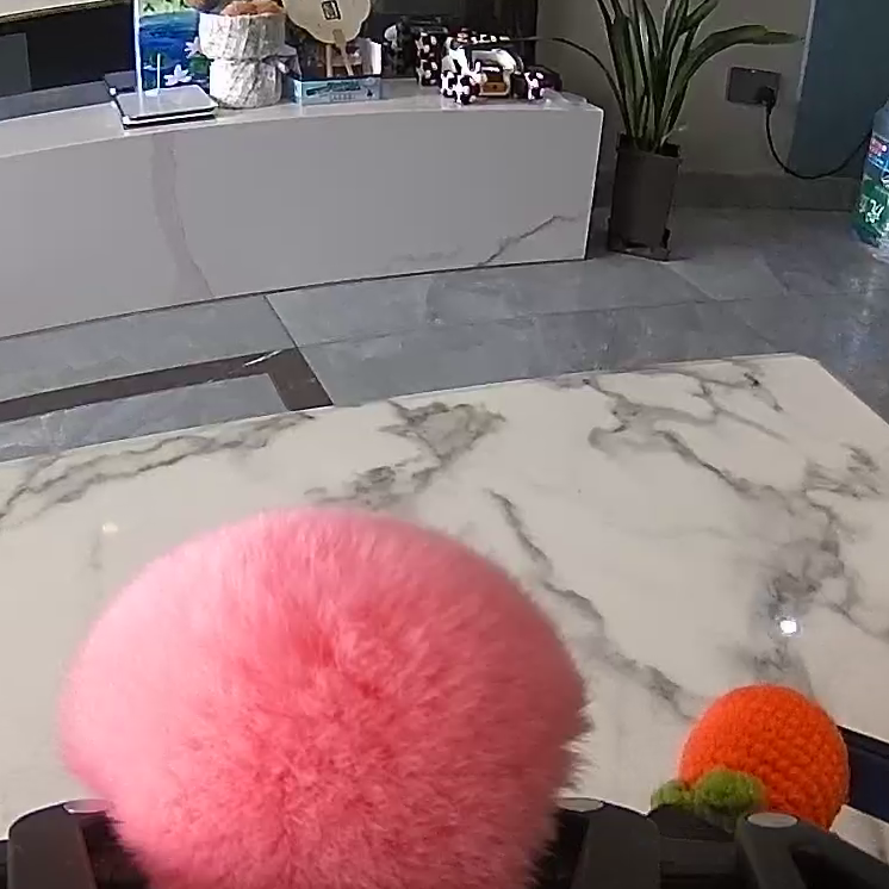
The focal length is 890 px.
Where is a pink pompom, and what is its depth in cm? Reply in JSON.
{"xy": [323, 721], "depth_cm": 9.5}
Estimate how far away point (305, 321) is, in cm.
135.6
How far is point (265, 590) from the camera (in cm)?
10.3
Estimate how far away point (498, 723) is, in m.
0.099
